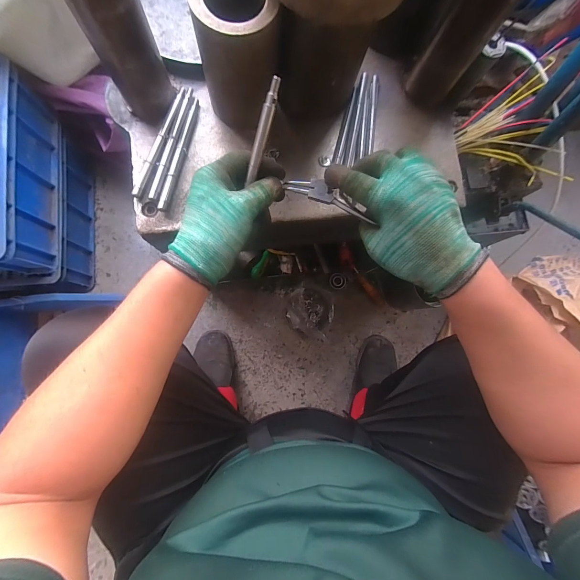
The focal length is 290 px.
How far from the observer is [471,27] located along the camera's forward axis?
0.34 meters

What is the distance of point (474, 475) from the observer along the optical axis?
0.39 metres

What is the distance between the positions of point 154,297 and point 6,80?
24.77 inches

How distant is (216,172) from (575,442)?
420 millimetres

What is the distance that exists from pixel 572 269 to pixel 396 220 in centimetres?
76.3

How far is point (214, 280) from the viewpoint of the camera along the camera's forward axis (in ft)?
0.99

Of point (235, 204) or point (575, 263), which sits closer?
point (235, 204)

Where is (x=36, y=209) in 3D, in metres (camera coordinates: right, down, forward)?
(-0.521, -0.166, 0.600)

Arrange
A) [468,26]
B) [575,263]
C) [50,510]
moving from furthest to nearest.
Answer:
1. [575,263]
2. [468,26]
3. [50,510]

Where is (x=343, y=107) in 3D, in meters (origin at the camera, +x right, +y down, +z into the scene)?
(0.076, -0.259, 0.415)

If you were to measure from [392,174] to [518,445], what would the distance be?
0.31 meters

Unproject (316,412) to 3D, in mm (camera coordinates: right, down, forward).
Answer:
(43, 201, 481)

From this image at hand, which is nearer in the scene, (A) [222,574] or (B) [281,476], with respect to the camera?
(A) [222,574]

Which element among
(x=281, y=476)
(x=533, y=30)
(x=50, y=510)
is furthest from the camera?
(x=533, y=30)

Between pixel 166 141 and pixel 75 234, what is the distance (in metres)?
0.51

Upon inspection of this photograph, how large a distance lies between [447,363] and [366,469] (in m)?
0.22

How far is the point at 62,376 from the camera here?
25.9cm

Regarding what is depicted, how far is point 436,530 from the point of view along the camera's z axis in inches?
9.87

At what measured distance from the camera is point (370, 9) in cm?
25.5

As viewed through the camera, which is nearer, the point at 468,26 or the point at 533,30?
the point at 468,26

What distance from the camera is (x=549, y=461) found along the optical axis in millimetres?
288

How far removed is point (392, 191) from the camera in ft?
0.85

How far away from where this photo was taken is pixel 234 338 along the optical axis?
2.610 ft
